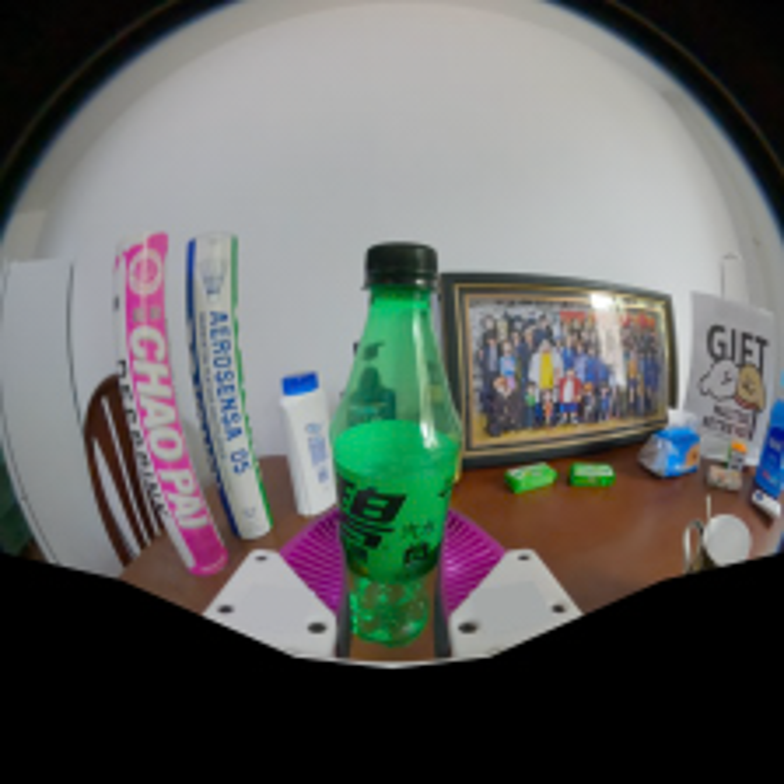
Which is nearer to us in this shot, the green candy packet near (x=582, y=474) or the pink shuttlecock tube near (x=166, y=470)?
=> the pink shuttlecock tube
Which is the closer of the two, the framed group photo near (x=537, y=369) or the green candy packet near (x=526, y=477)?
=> the green candy packet
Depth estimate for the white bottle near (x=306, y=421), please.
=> 39.6 cm
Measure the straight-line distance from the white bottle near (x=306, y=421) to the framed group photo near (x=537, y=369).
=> 41.3 cm
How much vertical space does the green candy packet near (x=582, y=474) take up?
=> 2.4 cm
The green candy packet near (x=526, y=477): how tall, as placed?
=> 2.5 cm
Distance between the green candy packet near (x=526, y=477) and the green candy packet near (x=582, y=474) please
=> 10.3 cm
